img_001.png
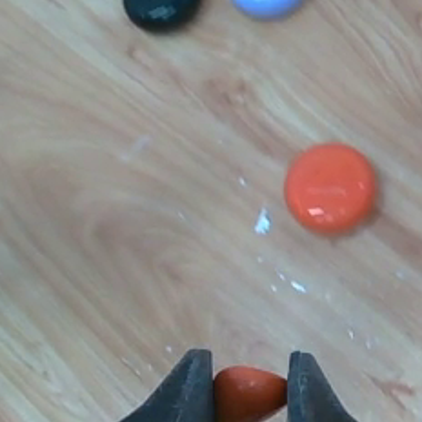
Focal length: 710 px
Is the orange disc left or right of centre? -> Right.
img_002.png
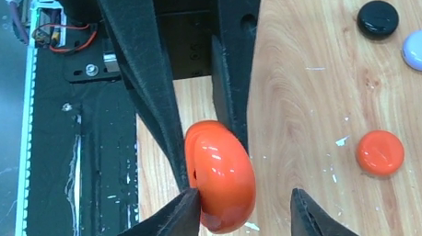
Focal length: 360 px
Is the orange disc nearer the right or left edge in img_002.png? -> Right.
